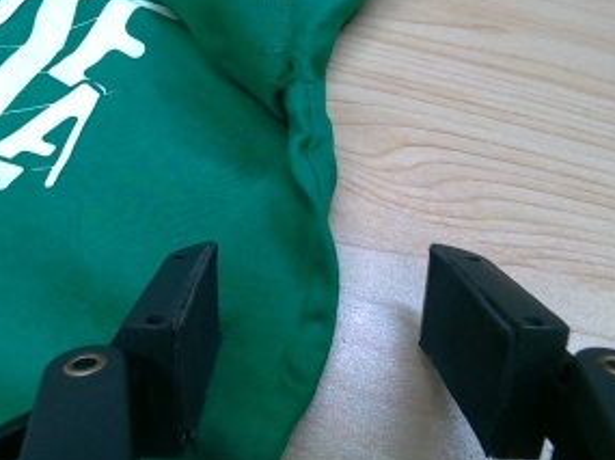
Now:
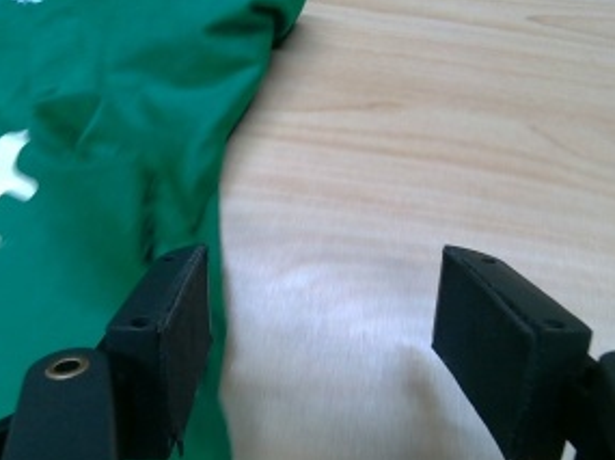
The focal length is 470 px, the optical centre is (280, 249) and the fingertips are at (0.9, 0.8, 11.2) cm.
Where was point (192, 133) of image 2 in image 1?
[312, 13]
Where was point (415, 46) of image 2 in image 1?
out of view
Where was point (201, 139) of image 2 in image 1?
[320, 19]
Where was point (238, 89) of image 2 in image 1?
out of view
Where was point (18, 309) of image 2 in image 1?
[123, 148]
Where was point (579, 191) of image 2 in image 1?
out of view
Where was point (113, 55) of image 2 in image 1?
out of view
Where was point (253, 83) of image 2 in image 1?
out of view
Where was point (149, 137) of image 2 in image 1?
[264, 14]
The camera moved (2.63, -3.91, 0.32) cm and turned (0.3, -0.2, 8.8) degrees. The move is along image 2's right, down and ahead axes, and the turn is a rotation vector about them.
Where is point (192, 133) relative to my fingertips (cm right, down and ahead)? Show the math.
In image 1: (312, 13)
Lens distortion: small
With the camera's turn undone = (312, 13) rotated by (-0.3, 0.2, -8.8) degrees = (277, 14)
Parallax in y = 14 - 133 = -119 px
Pixels from centre = 14 - 249 = -235 px
Depth = (focal length * move down - pixels from centre * move ahead) / parallax = (470 * (-3.91) - (-235) * 0.32) / (-119) = (-1837.7 - (-75.2)) / (-119) = -1762.5 / (-119) = 14.8 cm
Right of the camera = (x - centre x) * depth / focal length = (192 - 280) * 14.8 / 470 = -2.8 cm
Down from the camera = (y - centre y) * depth / focal length = (133 - 249) * 14.8 / 470 = -3.7 cm
Offset = (right, down, depth) - fingertips = (-2.8, -3.7, 14.8) - (0.9, 0.8, 11.2) = (-3.7, -4.5, 3.6) cm
If I closed now, would that point be between the fingertips? no
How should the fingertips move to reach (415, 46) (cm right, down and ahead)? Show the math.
In image 1: out of view, so can't triangulate
Depth ≈ 18.0 cm
Right of the camera = (x - centre x) * depth / focal length = (415 - 280) * 18.0 / 470 = 5.2 cm
Down from the camera = (y - centre y) * depth / focal length = (46 - 249) * 18.0 / 470 = -7.8 cm
Offset = (right, down, depth) - fingertips = (5.2, -7.8, 18.0) - (0.9, 0.8, 11.2) = (4.3, -8.6, 6.8) cm
If I closed now, would that point be between the fingertips? no
